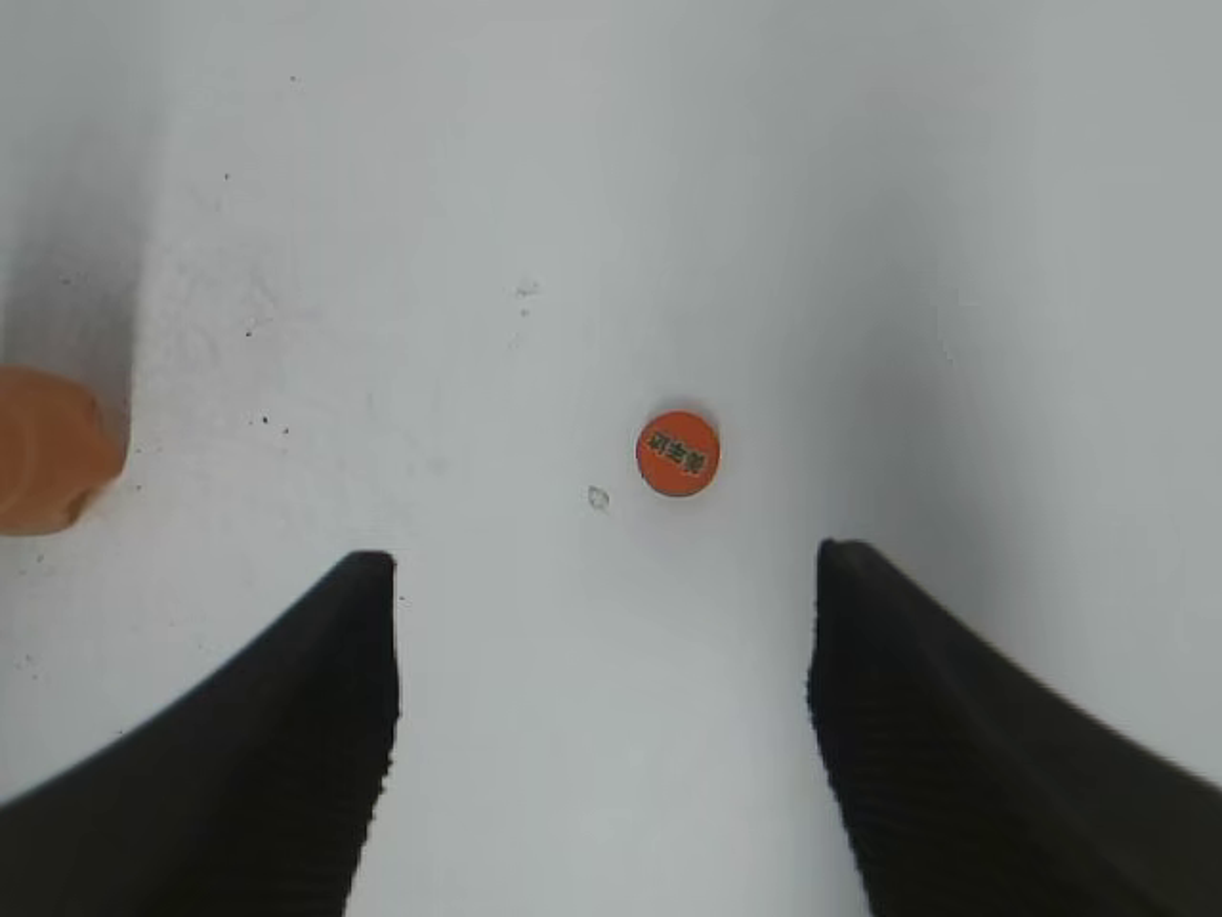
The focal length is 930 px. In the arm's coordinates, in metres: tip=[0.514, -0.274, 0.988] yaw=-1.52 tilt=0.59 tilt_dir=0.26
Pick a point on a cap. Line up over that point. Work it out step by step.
Cap: pixel (678, 449)
Going straight down, the gripper lands at: (682, 586)
Gap right in the image ≈ 0.001 m
Gap up in the image ≈ 0.046 m
Image right, in the arm's axes = (cos(yaw), sin(yaw)) = (cos(-1.52), sin(-1.52)) = (0.051, -0.999)
Image up, in the arm's axes = (-sin(yaw), cos(yaw)) = (0.999, 0.051)
Move = gap right * image right + gap up * image up = 0.001 * (0.051, -0.999) + 0.046 * (0.999, 0.051) = (0.046, 0.001) m
Target = tip + move = (0.514, -0.274) + (0.046, 0.001) = (0.560, -0.273) m
Length of the move = sqrt(0.046^2 + 0.001^2) = 0.046 m
Already lined up (within 0.02 m)? 0.046 >= 0.02, so no
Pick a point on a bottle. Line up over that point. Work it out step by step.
Bottle: pixel (50, 449)
Going straight down, the gripper lands at: (682, 586)
Gap right in the image ≈ -0.213 m
Gap up in the image ≈ 0.050 m
Image right, in the arm's axes = (cos(yaw), sin(yaw)) = (cos(-1.52), sin(-1.52)) = (0.051, -0.999)
Image up, in the arm's axes = (-sin(yaw), cos(yaw)) = (0.999, 0.051)
Move = gap right * image right + gap up * image up = -0.213 * (0.051, -0.999) + 0.050 * (0.999, 0.051) = (0.039, 0.215) m
Target = tip + move = (0.514, -0.274) + (0.039, 0.215) = (0.553, -0.059) m
Length of the move = sqrt(0.039^2 + 0.215^2) = 0.219 m
Already lined up (within 0.02 m)? 0.219 >= 0.02, so no
